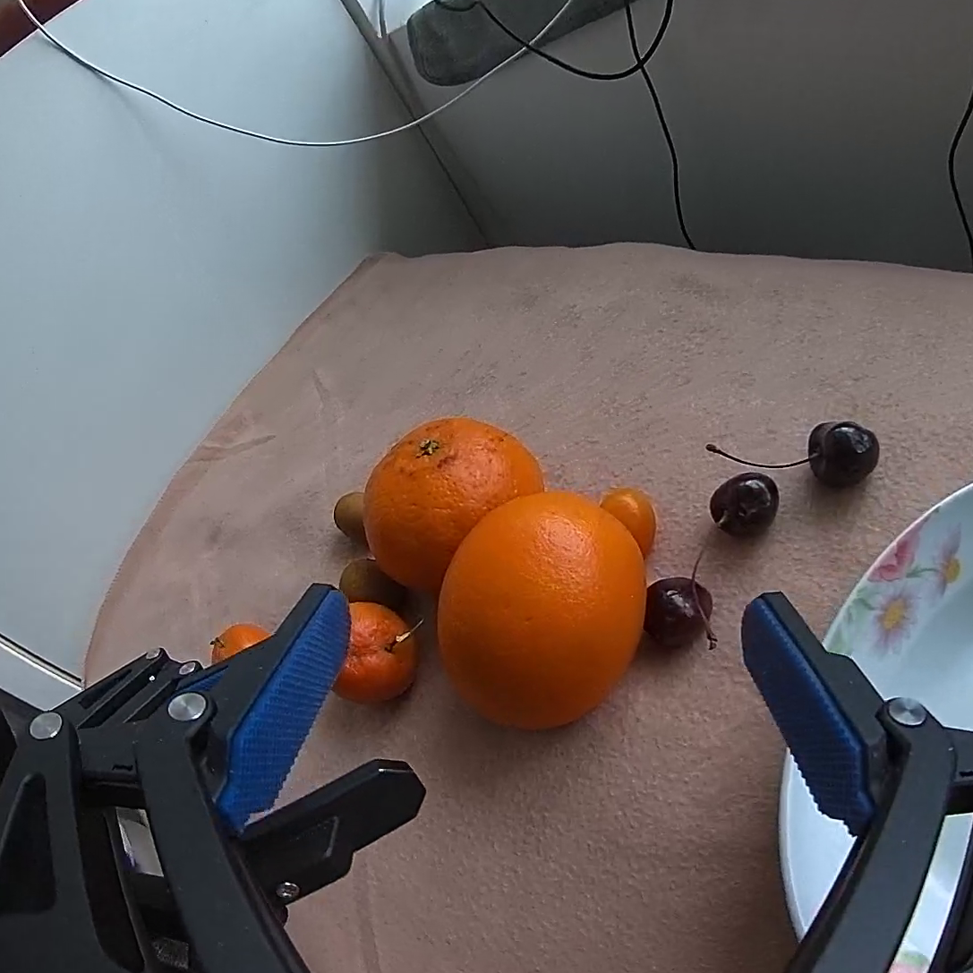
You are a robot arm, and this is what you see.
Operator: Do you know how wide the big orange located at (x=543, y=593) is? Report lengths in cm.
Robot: The big orange located at (x=543, y=593): about 6.1 cm.
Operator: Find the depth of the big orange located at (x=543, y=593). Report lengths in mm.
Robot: 144 mm.
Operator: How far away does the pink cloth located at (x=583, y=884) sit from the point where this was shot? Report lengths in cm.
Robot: The camera is 13.3 cm from the pink cloth located at (x=583, y=884).
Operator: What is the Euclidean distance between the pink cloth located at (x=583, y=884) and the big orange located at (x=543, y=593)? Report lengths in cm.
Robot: Estimated: 10.0 cm.
